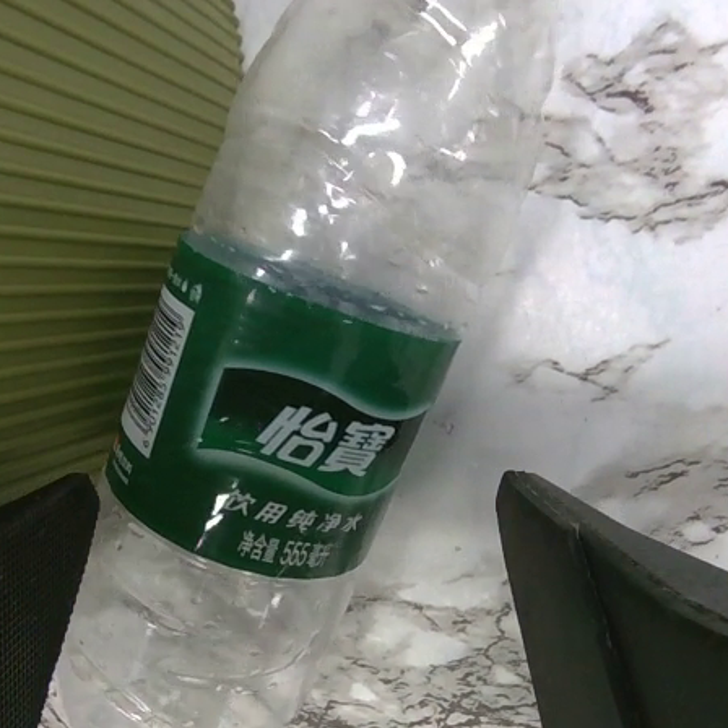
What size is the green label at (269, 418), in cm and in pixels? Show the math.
Actual size ≈ 5.8 cm
Edges: (215, 559), (324, 279)
Size in the image = √((324 - 215)² + (559 - 279)²) = 300 px
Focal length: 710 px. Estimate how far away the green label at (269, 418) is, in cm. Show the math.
Distance from the camera = focal length · actual size / size in the image = 710 · 5.8 / 300 = 13.7 cm
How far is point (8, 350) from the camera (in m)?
0.128
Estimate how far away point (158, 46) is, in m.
0.150
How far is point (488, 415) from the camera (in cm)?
17.4
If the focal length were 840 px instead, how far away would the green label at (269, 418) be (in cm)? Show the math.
Distance from the camera = focal length · actual size / size in the image = 840 · 5.8 / 300 = 16.2 cm
